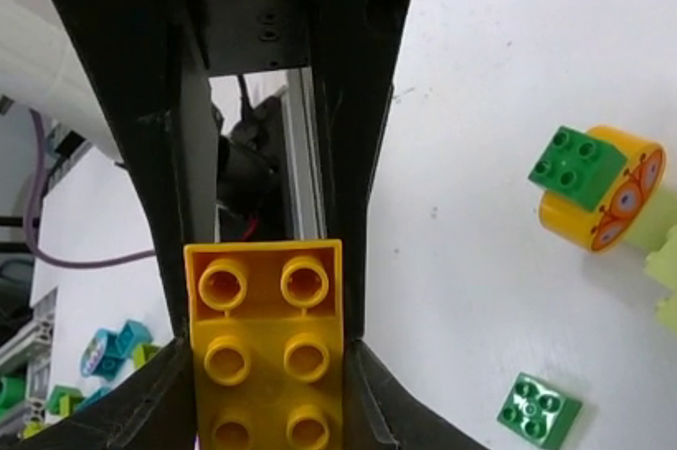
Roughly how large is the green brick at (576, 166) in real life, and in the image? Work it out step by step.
Actual size ≈ 3.5 cm
Endpoints: (546, 150), (610, 184)
Size in pixels = √((610 - 546)² + (184 - 150)²) = 72 px
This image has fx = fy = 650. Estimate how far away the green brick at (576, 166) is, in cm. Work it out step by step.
Depth = focal length · actual size / size in pixels = 650 · 3.5 / 72 = 31.6 cm
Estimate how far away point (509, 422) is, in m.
0.362
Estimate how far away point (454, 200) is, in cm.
46.1
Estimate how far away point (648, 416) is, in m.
0.328
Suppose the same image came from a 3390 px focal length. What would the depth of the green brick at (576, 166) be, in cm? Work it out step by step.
Depth = focal length · actual size / size in pixels = 3390 · 3.5 / 72 = 164.8 cm
